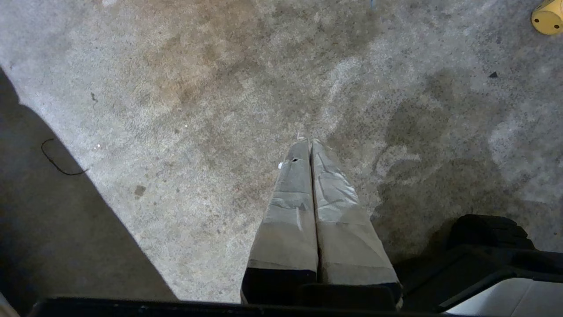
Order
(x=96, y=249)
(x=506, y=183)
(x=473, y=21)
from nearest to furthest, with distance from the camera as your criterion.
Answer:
(x=473, y=21) → (x=506, y=183) → (x=96, y=249)

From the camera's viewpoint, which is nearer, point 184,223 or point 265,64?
point 265,64

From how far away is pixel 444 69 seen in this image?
0.499 meters

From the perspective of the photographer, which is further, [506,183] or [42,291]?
[42,291]

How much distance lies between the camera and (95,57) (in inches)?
20.40

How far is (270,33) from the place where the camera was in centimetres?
50.1

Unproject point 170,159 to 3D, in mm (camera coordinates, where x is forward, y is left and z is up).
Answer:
(539, 213, 5)

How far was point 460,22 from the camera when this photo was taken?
48.7 cm

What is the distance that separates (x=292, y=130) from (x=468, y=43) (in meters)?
0.342

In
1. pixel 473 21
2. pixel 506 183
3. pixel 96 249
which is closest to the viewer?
pixel 473 21

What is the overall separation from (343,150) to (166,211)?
1.190ft

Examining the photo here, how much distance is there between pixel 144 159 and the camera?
542mm

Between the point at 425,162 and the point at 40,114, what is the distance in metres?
0.734

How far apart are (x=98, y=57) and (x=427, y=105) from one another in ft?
1.986

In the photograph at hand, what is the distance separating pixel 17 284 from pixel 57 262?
4.02 inches

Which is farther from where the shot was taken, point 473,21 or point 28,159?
point 28,159

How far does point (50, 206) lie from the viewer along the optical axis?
56.2 centimetres

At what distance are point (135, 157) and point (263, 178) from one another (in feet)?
0.814

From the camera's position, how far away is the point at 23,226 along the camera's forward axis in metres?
0.570

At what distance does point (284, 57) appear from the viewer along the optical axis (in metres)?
0.506

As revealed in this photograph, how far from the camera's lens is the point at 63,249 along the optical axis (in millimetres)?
574

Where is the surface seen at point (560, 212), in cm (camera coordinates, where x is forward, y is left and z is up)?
(52.9, -52.2, -9.5)

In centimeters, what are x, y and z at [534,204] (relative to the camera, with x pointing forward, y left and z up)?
(52.8, -47.4, -8.0)
